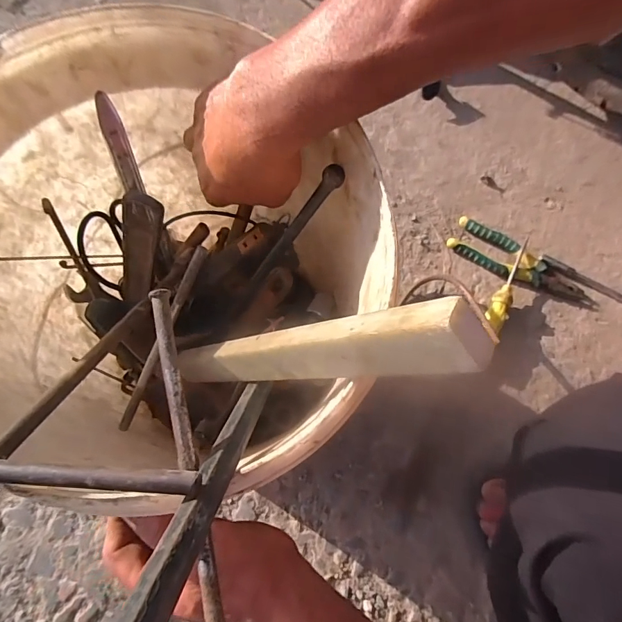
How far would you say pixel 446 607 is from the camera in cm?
48.9

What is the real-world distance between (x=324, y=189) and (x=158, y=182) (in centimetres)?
22.6

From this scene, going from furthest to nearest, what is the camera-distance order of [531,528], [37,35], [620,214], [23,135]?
[620,214], [23,135], [37,35], [531,528]

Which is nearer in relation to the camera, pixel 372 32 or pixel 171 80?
pixel 372 32

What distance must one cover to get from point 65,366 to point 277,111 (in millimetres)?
316

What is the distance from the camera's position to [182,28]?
28.6cm

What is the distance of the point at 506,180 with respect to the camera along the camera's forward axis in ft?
2.14

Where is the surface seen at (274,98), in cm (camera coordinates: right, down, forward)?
(-2.0, -11.5, 22.5)

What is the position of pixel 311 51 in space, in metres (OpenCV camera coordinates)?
(0.000, -0.132, 0.210)

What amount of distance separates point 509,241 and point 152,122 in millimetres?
500

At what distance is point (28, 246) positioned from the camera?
0.36 m

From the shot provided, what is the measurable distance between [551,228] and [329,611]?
1.945ft

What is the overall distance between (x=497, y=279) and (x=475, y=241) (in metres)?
0.07

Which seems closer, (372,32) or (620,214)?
(372,32)

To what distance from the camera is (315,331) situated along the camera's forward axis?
0.651ft

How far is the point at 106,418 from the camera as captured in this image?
39.8 centimetres

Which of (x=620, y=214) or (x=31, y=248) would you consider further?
(x=620, y=214)

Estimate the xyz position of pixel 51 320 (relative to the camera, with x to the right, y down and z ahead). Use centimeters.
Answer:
(-24.5, 0.9, 39.3)

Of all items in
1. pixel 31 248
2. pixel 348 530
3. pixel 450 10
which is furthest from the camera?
pixel 348 530

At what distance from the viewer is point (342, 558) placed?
1.642 ft

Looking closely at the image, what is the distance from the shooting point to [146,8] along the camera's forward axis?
275mm

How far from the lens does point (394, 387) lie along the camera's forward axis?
1.888ft
